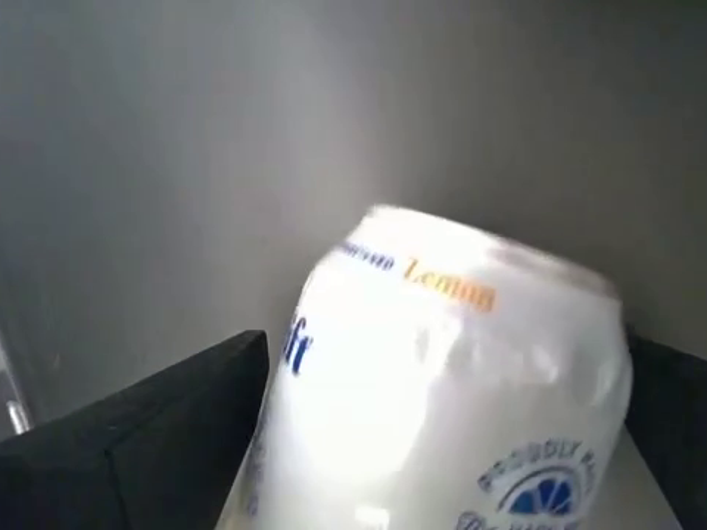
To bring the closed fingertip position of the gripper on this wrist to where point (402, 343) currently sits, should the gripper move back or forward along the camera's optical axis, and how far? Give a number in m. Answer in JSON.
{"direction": "back", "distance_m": 0.038}

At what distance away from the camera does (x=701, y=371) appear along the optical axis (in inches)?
2.97

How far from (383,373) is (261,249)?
0.245 ft

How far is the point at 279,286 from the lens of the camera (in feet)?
0.443

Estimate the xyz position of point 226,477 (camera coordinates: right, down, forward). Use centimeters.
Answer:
(-2.3, 3.9, 8.9)

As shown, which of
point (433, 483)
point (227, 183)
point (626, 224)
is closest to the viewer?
point (433, 483)

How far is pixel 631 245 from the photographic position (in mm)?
116

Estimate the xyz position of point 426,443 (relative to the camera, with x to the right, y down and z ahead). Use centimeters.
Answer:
(1.1, 2.6, 6.7)

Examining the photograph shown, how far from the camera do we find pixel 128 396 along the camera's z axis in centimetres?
7.5

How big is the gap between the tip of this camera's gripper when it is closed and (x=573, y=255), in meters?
0.044

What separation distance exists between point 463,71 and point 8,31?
134 mm

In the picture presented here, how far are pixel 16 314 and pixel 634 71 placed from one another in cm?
18.7

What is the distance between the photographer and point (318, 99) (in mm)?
133

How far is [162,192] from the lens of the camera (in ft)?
0.465

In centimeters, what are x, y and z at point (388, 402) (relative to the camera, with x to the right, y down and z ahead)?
(0.5, 2.0, 7.0)

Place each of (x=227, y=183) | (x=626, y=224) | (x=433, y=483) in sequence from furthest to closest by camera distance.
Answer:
(x=227, y=183), (x=626, y=224), (x=433, y=483)

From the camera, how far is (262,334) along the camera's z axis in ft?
0.354

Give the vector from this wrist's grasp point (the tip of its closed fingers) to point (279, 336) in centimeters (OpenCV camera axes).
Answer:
(-4.2, 0.0, 2.8)

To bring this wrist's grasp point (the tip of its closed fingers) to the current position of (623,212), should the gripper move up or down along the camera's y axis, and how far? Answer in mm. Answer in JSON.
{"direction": "up", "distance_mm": 34}

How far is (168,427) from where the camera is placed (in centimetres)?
7.1

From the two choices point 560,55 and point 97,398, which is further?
point 97,398

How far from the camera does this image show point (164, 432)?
0.070 metres

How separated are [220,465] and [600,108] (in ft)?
0.395

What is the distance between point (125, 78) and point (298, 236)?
2.68 inches

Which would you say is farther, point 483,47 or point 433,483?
point 483,47

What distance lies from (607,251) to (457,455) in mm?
78

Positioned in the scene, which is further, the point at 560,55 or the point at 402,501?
the point at 560,55
